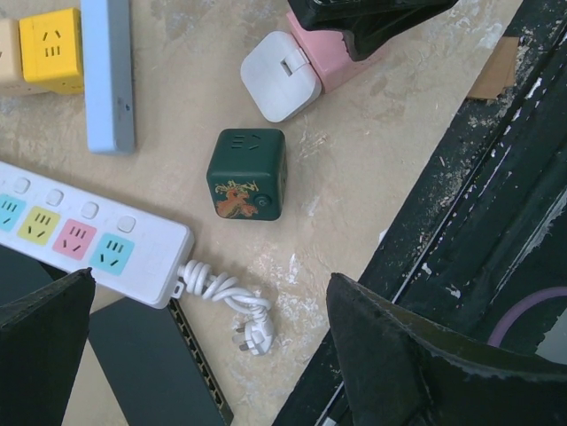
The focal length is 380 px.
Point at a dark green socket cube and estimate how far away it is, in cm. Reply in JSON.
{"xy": [247, 172], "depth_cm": 28.7}
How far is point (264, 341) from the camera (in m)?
0.35
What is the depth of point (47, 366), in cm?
10.6
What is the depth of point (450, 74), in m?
0.31
